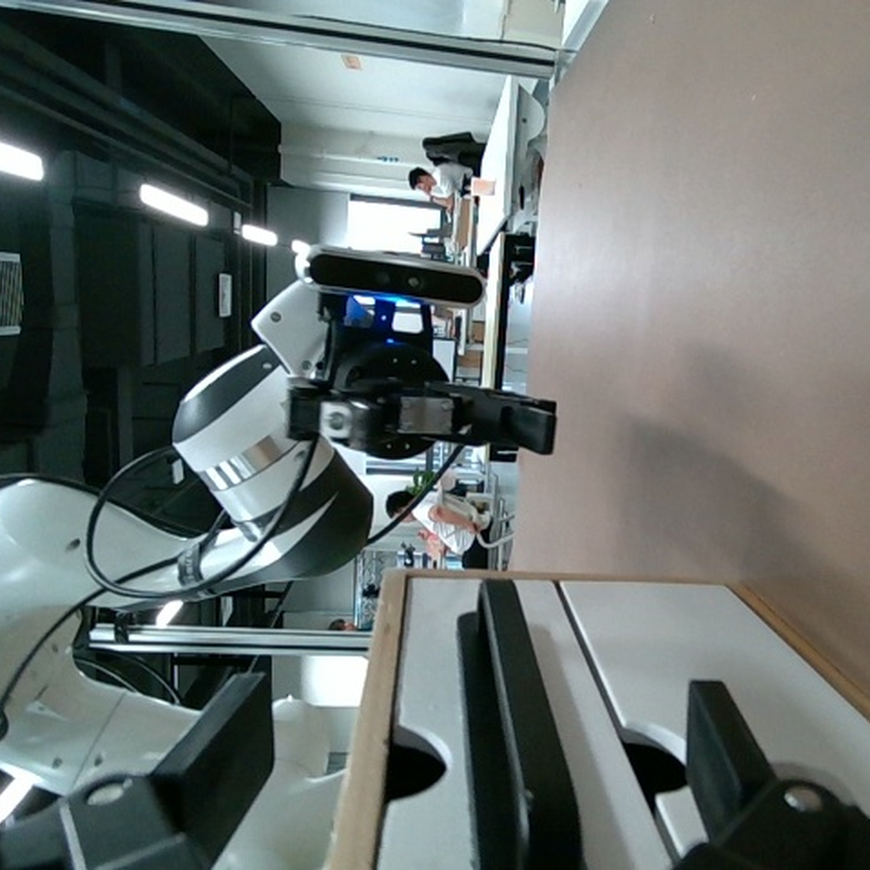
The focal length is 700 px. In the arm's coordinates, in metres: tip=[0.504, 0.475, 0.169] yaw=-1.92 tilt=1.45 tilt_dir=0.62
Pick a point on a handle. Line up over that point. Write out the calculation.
Handle: at (508, 725)
Where the gripper would land: right of the picture
Error right in the picture: about -0.029 m
Error up in the picture: about -0.005 m
Picture right, in the arm's axes = (cos(yaw), sin(yaw)) = (cos(-1.92), sin(-1.92)) = (-0.342, -0.940)
Picture up, in the arm's axes = (-sin(yaw), cos(yaw)) = (0.940, -0.342)
Move = error right * picture right + error up * picture up = -0.029 * (-0.342, -0.940) + (-0.005) * (0.940, -0.342) = (0.005, 0.029) m
Goal = tip + move = (0.504, 0.475) + (0.005, 0.029) = (0.509, 0.504) m
Length of the move = sqrt(0.005^2 + 0.029^2) = 0.029 m
Lined up before moving (within 0.02 m)? 0.029 >= 0.02, so no
